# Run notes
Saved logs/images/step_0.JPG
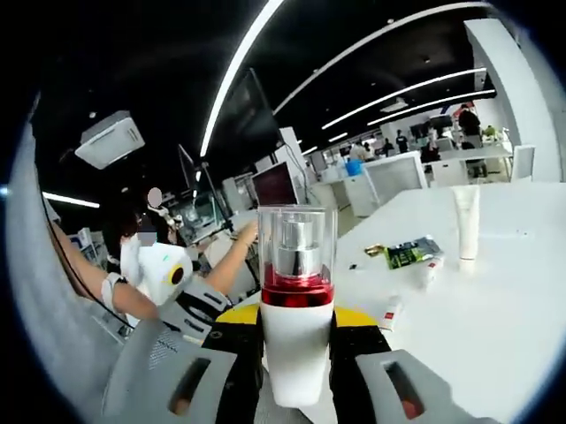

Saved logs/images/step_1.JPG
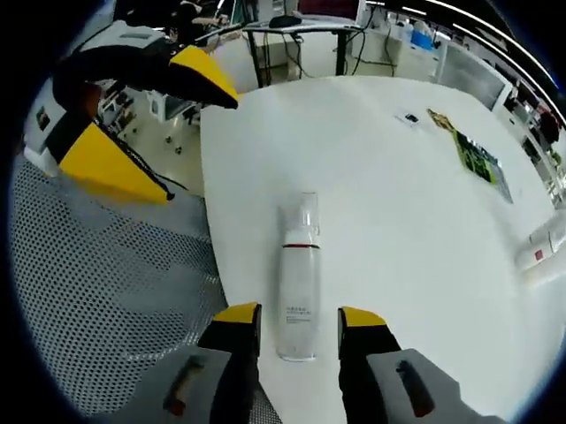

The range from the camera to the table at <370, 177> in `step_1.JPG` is 7in.
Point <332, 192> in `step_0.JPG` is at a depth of 154in.
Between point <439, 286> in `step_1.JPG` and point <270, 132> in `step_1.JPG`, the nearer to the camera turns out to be point <439, 286> in `step_1.JPG`.
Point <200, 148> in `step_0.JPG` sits 145in from the camera.
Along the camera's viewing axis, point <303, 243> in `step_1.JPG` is 5in out.
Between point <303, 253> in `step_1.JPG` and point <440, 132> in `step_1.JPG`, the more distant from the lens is point <440, 132> in `step_1.JPG`.
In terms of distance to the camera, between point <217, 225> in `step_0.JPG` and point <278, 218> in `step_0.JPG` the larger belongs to point <217, 225> in `step_0.JPG`.
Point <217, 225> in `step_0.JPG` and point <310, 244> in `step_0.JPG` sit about 59in from each other.
